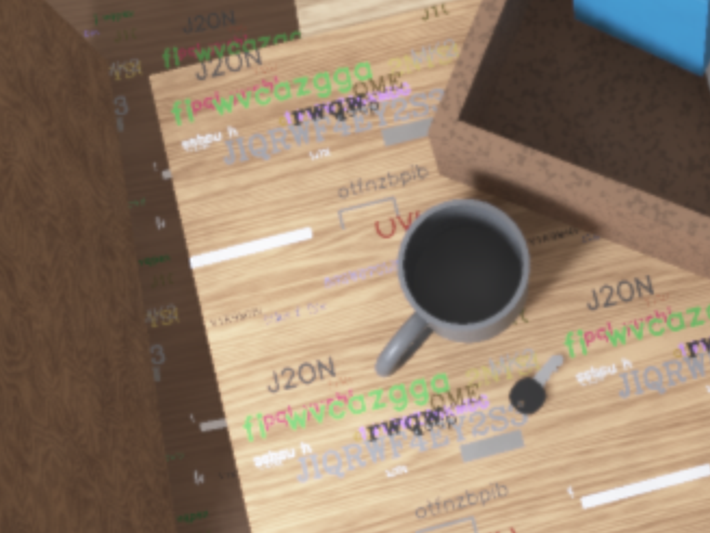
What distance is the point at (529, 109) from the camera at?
Approximately 924 mm.
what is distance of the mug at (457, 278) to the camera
Approximately 916 mm.
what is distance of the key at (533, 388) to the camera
Approximately 905 mm.
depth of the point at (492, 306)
Approximately 912 mm.
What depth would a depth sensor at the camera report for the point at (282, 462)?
Approximately 917 mm.
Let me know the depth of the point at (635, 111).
Approximately 918 mm.
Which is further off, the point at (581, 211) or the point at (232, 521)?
The point at (232, 521).
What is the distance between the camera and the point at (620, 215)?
Approximately 819 mm.
